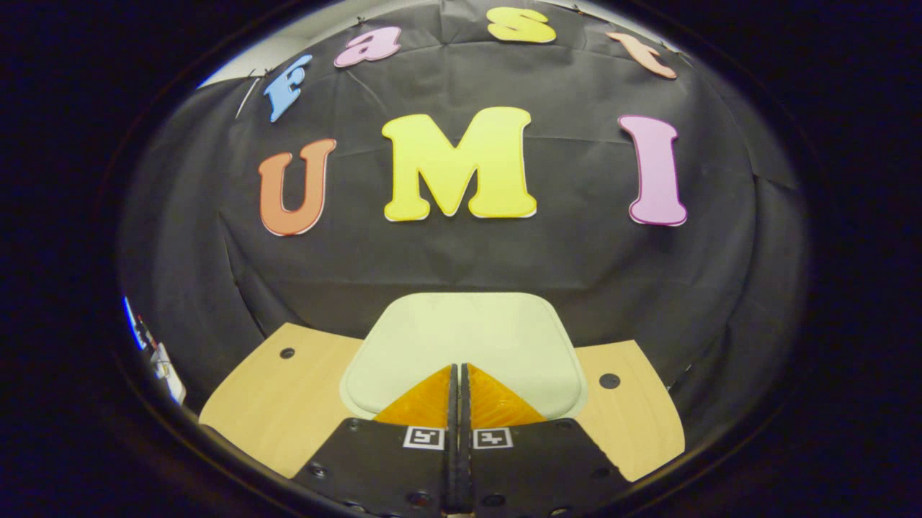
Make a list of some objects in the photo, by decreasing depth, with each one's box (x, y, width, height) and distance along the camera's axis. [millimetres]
1. yellow letter M: [382, 106, 155, 115]; 435 mm
2. pale green mat: [340, 293, 248, 126]; 219 mm

